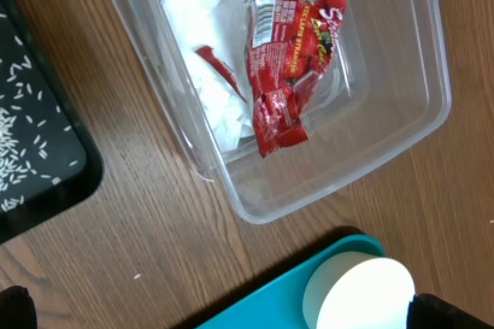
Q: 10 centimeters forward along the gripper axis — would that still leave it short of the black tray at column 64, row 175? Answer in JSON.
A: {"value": true}
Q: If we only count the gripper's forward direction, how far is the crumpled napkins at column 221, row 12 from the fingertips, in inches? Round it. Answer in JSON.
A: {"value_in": 9}
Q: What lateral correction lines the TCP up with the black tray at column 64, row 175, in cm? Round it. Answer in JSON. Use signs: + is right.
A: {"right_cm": -12}
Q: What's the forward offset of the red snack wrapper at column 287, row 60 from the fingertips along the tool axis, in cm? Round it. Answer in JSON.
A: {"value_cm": 22}
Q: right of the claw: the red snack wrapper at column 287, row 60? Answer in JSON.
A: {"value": true}
